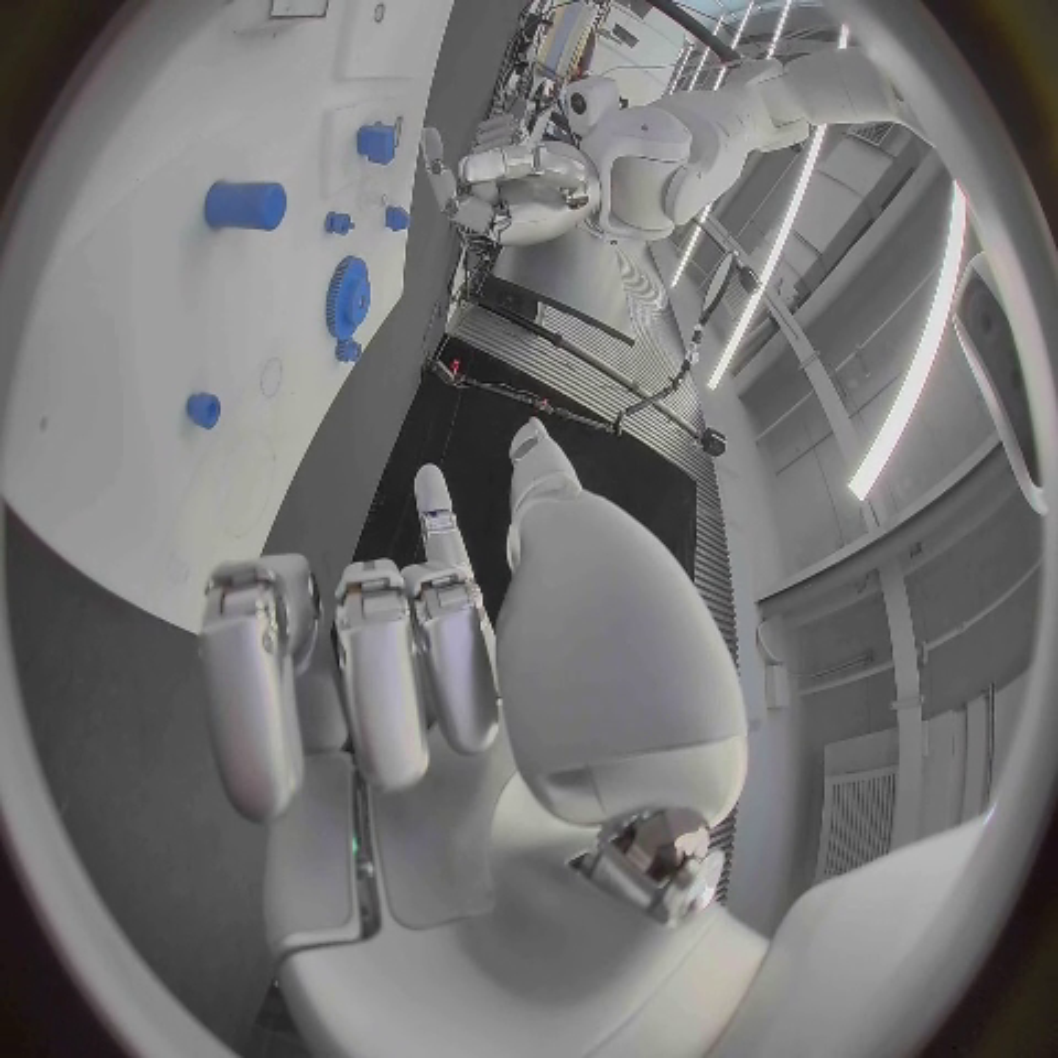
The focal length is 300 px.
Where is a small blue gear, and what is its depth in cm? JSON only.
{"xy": [351, 287], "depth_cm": 19.8}
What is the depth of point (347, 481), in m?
0.382
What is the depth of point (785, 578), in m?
1.833
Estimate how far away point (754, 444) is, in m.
2.336
